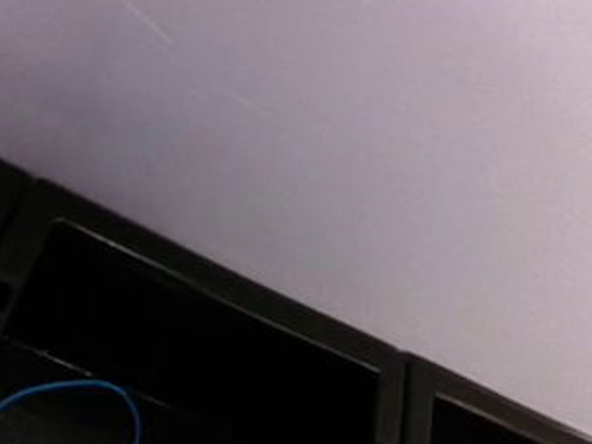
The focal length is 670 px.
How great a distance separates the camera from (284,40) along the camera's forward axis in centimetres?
12.5

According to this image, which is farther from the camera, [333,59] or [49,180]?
[49,180]

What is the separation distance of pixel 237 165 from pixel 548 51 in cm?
7.3

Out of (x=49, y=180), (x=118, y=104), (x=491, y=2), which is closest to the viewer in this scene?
(x=491, y=2)

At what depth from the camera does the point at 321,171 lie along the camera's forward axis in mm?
150

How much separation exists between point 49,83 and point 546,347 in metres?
0.158

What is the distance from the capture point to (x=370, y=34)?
121mm

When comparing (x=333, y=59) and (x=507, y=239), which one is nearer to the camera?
(x=333, y=59)

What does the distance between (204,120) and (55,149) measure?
0.041m

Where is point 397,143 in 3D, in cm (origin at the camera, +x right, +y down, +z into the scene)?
(2.2, -1.7, 14.1)

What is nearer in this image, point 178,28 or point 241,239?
point 178,28

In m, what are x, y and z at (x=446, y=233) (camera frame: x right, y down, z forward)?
(0.037, 0.003, 0.161)

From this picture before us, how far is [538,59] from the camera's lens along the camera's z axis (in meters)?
0.119

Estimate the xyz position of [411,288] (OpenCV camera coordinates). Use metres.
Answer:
(0.032, 0.018, 0.180)

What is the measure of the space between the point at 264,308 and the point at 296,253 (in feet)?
0.060

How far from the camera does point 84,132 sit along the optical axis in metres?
0.150

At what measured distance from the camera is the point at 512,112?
0.424 ft

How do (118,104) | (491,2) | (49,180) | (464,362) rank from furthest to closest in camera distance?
(464,362), (49,180), (118,104), (491,2)

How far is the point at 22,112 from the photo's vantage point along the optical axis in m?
0.147

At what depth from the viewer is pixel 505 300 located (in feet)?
0.585

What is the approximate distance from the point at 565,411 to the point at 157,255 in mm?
158

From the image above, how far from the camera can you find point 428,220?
15.8 cm

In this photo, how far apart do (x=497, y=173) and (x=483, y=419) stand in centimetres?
9.9
